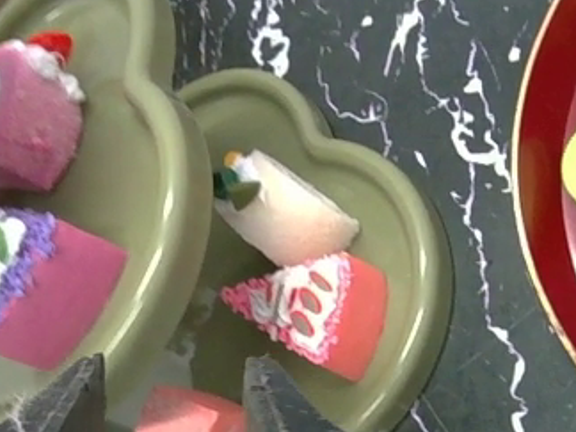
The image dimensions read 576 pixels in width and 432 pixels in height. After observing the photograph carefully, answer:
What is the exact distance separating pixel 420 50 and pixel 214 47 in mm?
152

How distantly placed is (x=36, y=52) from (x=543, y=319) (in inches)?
8.63

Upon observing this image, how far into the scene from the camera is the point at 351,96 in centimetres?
40.6

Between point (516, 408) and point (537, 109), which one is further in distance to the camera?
point (537, 109)

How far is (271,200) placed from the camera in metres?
0.34

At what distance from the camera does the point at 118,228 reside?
0.862 ft

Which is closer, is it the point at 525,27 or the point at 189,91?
the point at 525,27

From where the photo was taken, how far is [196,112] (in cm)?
45.8

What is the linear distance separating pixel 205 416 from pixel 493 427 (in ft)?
0.36

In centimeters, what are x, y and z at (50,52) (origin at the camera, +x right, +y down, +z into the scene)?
(-9.3, -6.4, 30.1)

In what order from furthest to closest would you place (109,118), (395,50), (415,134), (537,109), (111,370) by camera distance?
(395,50)
(415,134)
(537,109)
(109,118)
(111,370)

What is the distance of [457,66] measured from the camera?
1.223 feet

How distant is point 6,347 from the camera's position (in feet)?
0.78

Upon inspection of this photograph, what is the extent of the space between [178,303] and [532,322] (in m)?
0.14

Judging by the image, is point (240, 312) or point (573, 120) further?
point (240, 312)

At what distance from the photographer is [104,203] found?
0.894ft

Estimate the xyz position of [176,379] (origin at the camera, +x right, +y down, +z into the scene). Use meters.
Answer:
(-0.056, 0.081, 0.374)

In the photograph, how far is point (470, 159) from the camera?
1.146 feet

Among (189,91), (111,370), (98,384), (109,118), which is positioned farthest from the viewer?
(189,91)

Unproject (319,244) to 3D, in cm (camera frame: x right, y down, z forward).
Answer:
(1.3, 1.3, 34.5)

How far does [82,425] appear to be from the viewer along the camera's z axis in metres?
0.13

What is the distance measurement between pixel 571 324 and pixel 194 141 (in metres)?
0.14

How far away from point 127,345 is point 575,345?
148 mm
